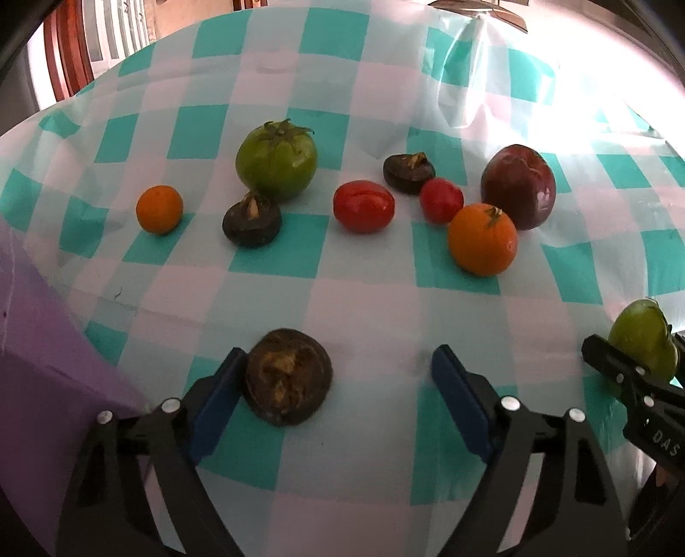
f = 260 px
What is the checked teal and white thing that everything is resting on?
A tablecloth

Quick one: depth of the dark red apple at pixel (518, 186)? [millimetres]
Approx. 139 mm.

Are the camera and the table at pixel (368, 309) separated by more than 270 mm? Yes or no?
No.

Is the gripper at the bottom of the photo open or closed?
The gripper is open, with its two fingers apart.

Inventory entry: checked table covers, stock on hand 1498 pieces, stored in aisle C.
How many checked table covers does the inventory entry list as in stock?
The entry lists 1498 pieces in stock.

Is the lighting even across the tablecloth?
No, there is a bright patch of glare toward the upper right of the cloth.

